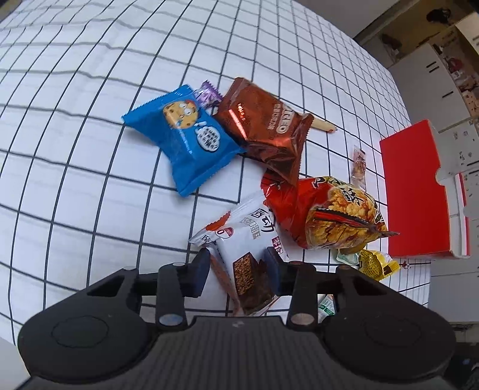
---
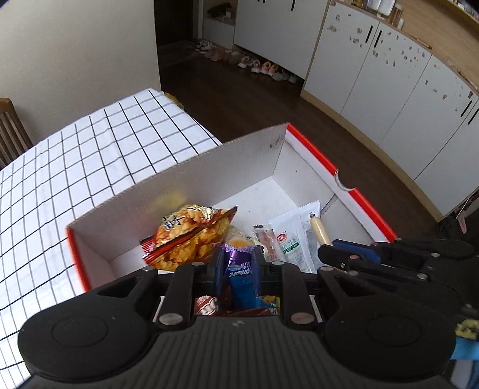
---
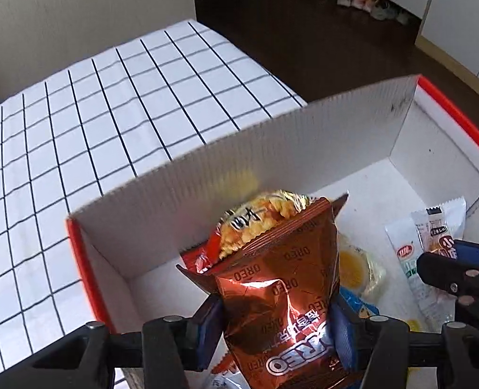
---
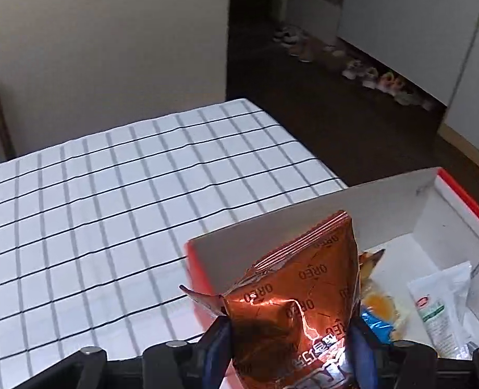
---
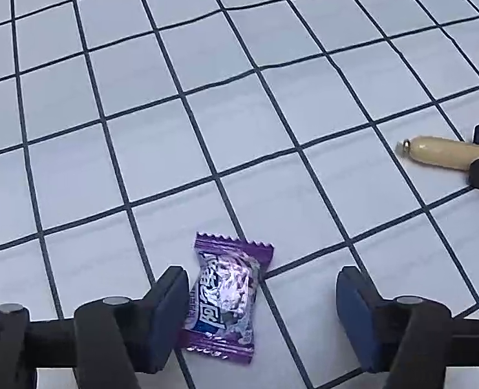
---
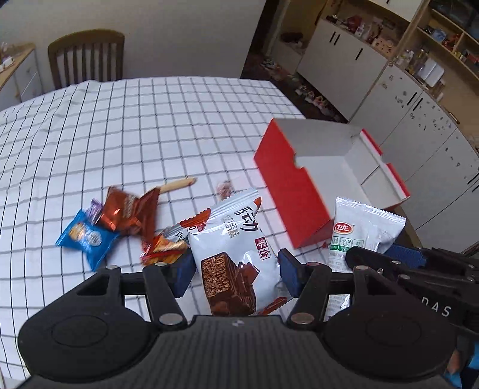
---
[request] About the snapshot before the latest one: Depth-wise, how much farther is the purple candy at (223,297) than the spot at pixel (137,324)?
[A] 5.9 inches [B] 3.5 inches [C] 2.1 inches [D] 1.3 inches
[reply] C
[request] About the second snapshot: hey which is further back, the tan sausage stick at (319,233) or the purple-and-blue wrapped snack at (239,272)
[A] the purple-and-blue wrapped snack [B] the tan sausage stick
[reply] B
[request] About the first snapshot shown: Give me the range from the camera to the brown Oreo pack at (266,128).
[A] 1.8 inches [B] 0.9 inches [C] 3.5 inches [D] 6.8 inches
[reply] D
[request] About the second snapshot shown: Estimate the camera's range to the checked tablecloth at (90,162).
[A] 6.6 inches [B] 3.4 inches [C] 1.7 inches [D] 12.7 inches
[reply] D
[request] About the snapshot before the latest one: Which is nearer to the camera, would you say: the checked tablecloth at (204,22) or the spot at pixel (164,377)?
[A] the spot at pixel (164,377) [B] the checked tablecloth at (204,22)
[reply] A
